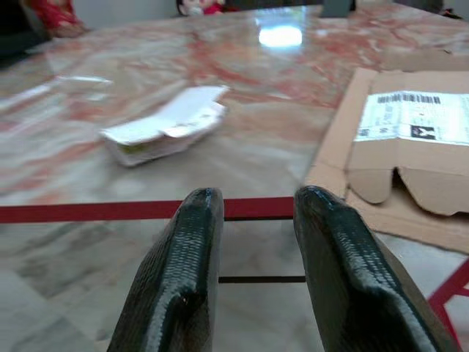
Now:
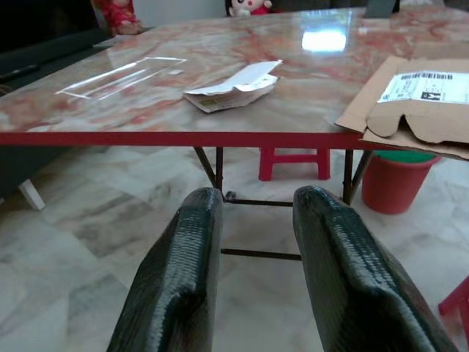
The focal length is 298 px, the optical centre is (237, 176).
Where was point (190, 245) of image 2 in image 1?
on the gripper
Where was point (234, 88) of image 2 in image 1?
[160, 133]
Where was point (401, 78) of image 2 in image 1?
[378, 100]
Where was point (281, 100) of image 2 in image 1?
[231, 140]
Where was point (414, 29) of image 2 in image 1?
[376, 31]
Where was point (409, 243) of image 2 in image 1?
hidden
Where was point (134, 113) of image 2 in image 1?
[30, 168]
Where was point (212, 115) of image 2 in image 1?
[137, 170]
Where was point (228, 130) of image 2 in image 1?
[156, 199]
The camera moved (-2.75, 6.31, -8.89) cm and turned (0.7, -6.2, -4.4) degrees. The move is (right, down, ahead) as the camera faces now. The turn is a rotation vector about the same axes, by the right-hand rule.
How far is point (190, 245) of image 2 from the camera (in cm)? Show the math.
Same point in image 1: it moves with the camera, so can't triangulate
Depth ~ 6.2 cm
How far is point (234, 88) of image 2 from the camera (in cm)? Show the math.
Same point in image 1: (160, 133)
Lens distortion: small
Corrected for the turn = (160, 133) rotated by (-0.7, 6.2, 4.4) degrees = (197, 133)
Disparity in y = 133 - 88 = 45 px
Pixels from centre = 133 - 176 = -43 px
Depth = (focal length * move down - pixels from centre * move ahead) / disparity = (298 * 6.31 - (-43) * (-8.89)) / 45 = (1880.38 - 382.27) / 45 = 1498.11 / 45 = 33.3 cm
